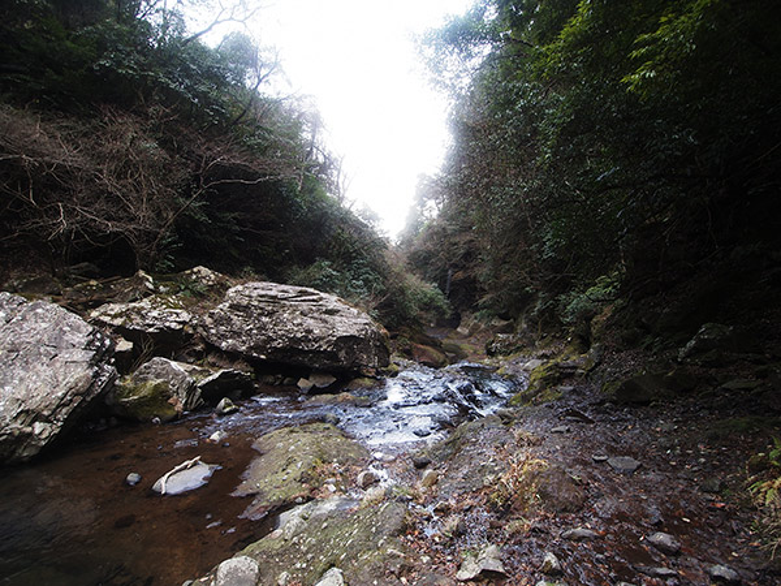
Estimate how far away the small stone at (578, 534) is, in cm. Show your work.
Endpoints: (560, 534), (600, 534)
Actual span ≈ 24.2 cm
Span in pixels = 600 - 560 = 40 px
Focal length ≈ 320 px
Depth = focal length · actual span / span in pixels = 320 · 24.2 / 40 = 193.6 cm
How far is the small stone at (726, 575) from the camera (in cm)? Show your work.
Endpoints: (708, 569), (741, 579)
Actual span ≈ 16.6 cm
Span in pixels = √((741 - 708)² + (579 - 569)²) = 34 px
Depth = focal length · actual span / span in pixels = 320 · 16.6 / 34 = 156.2 cm
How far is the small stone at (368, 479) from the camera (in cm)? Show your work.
Endpoints: (356, 484), (377, 474)
Actual span ≈ 25.5 cm
Span in pixels = √((377 - 356)² + (484 - 474)²) = 23 px
Depth = focal length · actual span / span in pixels = 320 · 25.5 / 23 = 354.8 cm
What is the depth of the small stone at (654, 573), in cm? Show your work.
Endpoints: (635, 568), (677, 572)
Actual span ≈ 21.2 cm
Span in pixels = √((677 - 635)² + (572 - 568)²) = 42 px
Depth = focal length · actual span / span in pixels = 320 · 21.2 / 42 = 161.5 cm
